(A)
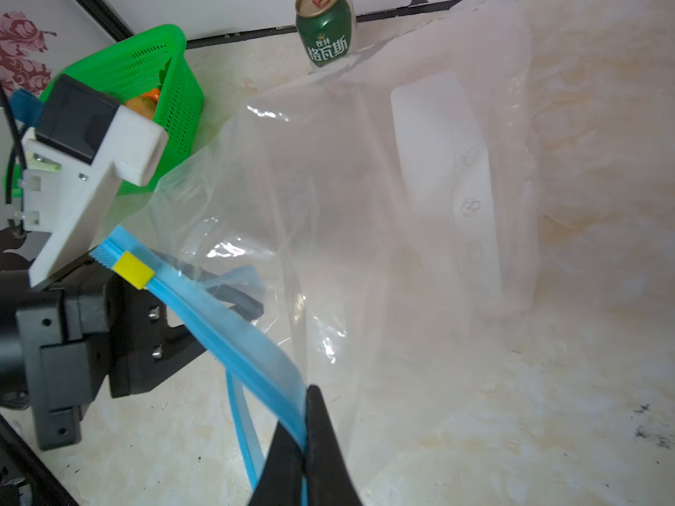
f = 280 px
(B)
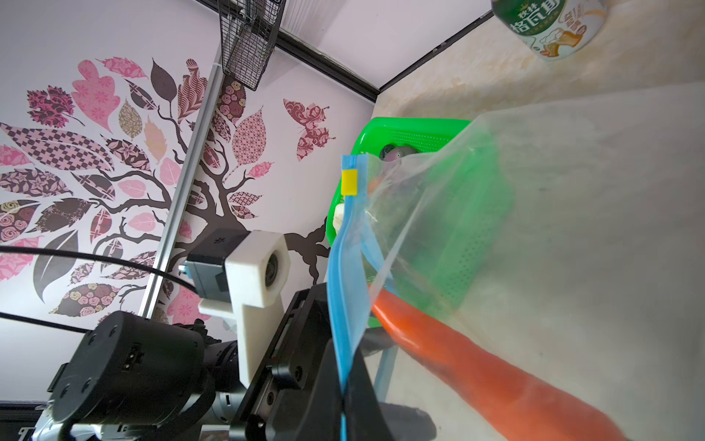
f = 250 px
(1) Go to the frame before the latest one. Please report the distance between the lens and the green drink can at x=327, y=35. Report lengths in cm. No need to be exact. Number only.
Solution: 30
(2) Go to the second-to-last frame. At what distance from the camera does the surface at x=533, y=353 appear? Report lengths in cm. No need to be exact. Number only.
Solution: 26
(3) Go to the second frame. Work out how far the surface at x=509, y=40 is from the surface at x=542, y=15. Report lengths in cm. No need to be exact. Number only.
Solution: 14
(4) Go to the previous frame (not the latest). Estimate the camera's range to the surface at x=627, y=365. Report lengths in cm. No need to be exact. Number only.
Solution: 24
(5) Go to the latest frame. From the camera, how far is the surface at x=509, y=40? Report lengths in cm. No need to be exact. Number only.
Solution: 38
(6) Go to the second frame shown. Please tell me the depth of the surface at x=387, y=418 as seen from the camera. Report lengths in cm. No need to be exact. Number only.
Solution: 12
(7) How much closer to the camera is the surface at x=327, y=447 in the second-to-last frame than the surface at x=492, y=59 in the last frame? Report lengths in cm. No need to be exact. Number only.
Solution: 33
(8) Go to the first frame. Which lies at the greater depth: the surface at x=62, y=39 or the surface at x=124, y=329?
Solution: surface at x=62, y=39
